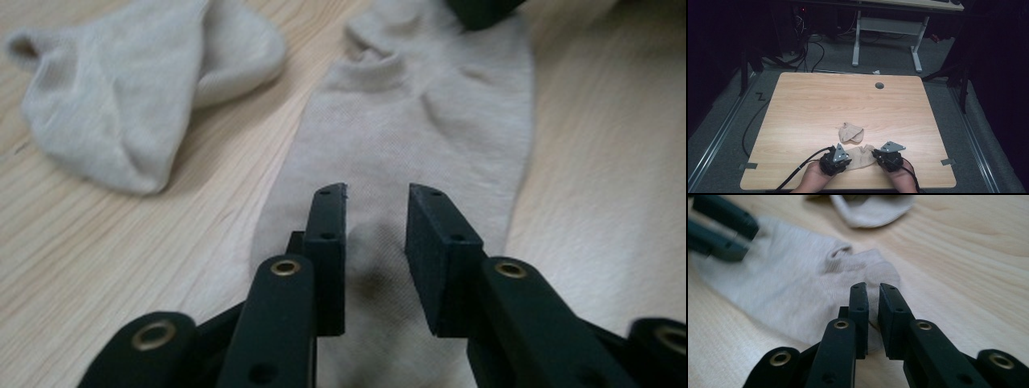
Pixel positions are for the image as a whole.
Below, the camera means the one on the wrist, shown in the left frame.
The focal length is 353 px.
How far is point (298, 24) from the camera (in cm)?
17.2
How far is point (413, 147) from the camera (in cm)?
11.8
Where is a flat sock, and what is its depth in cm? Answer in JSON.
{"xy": [421, 121], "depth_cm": 12.6}
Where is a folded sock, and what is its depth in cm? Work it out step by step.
Position in the image: (138, 89)
Opposite edges: (30, 125), (283, 62)
Size in pixels = √((283 − 30)² + (125 − 62)²) = 261 px
Physical size ≈ 9.9 cm
Depth = focal length × physical size / size in pixels = 353 × 9.9 / 261 = 13.4 cm
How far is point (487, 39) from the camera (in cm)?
15.3
